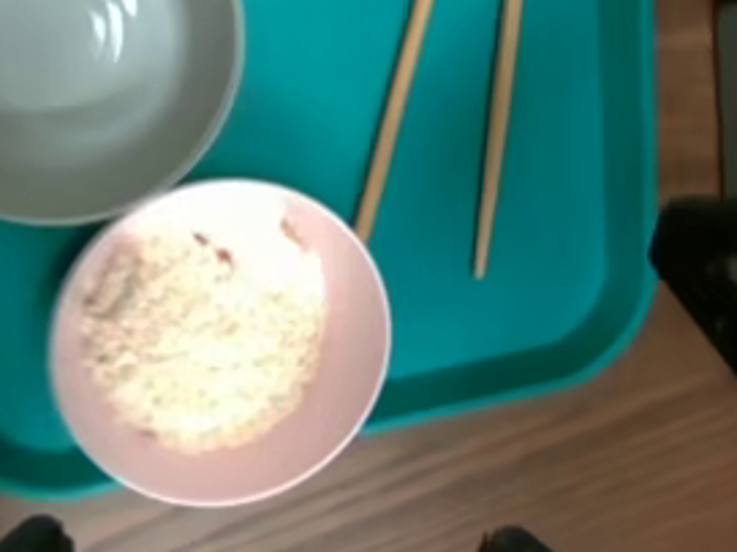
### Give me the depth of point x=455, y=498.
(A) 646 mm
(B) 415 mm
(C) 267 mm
B

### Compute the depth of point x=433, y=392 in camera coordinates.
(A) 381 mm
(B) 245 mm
A

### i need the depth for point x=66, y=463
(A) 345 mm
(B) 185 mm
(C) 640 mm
A

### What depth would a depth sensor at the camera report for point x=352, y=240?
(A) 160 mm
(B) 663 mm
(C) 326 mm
C

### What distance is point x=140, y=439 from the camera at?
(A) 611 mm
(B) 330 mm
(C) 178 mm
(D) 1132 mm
B

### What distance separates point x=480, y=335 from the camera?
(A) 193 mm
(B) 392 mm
B

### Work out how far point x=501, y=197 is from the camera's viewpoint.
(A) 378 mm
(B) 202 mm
A

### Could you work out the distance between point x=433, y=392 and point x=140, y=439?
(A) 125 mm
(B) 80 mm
A

